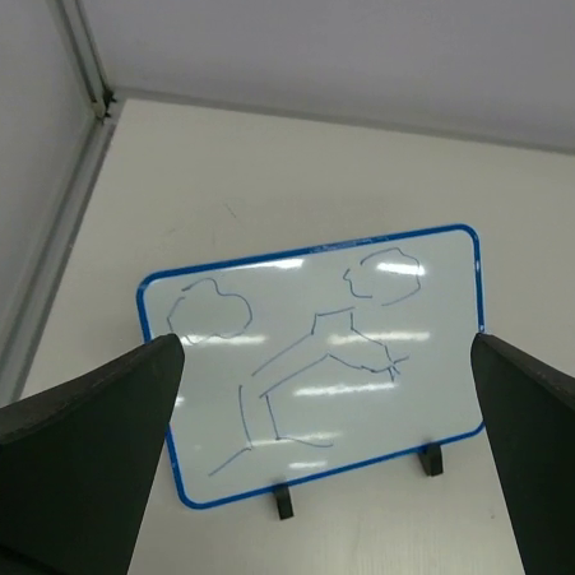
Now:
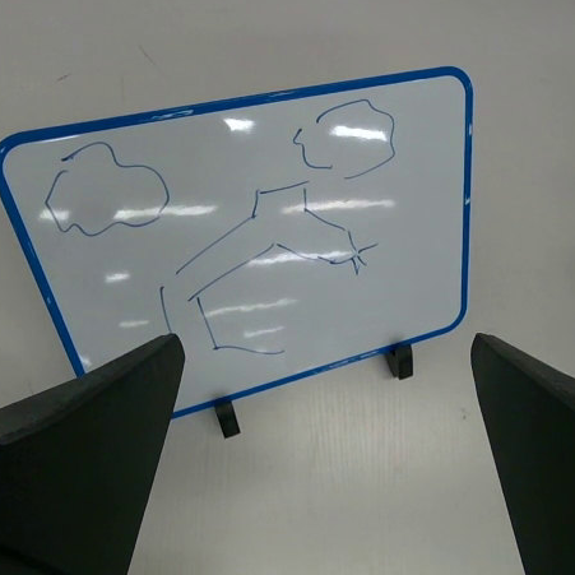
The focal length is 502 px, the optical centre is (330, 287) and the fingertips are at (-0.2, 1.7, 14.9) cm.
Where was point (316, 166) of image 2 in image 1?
[360, 296]
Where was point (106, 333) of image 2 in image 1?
[195, 424]
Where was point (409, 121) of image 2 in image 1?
[431, 263]
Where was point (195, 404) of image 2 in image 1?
[257, 488]
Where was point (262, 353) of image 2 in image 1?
[314, 446]
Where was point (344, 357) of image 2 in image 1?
[384, 454]
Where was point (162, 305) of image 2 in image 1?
[239, 400]
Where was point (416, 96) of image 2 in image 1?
[435, 245]
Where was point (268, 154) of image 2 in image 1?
[325, 287]
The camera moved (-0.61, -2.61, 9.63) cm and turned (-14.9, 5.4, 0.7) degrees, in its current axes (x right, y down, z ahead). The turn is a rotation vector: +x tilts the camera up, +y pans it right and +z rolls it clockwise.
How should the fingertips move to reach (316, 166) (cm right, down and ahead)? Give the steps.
In image 1: (360, 296)
Lens distortion: small
Corrected for the turn = (360, 296) rotated by (14.9, -5.4, -0.7) degrees = (312, 163)
Shift in x = 312 − 316 = -4 px, too small to triangulate
Estimated depth ≈ 32.3 cm
Right of the camera = (x − centre x) × depth / focal length = (316 − 330) × 32.3 / 502 = -0.9 cm
Down from the camera = (y − centre y) × depth / focal length = (166 − 287) × 32.3 / 502 = -7.8 cm
From the fingertips = (right, down, depth) − fingertips = (-0.9, -7.8, 32.3) − (-0.2, 1.7, 14.9) = (-0.7, -9.5, 17.4) cm
If I closed now, would that point be between the fingertips? no
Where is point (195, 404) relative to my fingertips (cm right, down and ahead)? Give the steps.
In image 1: (257, 488)
Lens distortion: small
Corrected for the turn = (257, 488) rotated by (14.9, -5.4, -0.7) degrees = (216, 351)
Shift in y = 351 − 404 = -53 px
Pixels from centre = 351 − 287 = 64 px
Depth = (focal length × move down − pixels from centre × move ahead) / shift = (502 × (-2.61) − 64 × 9.63) / (-53) = (-1310.22 − 616.32) / (-53) = -1926.54 / (-53) = 36.3 cm
Right of the camera = (x − centre x) × depth / focal length = (195 − 330) × 36.3 / 502 = -9.8 cm
Down from the camera = (y − centre y) × depth / focal length = (404 − 287) × 36.3 / 502 = 8.5 cm
From the fingertips = (right, down, depth) − fingertips = (-9.8, 8.5, 36.3) − (-0.2, 1.7, 14.9) = (-9.6, 6.8, 21.4) cm
If I closed now, would that point be between the fingertips? no
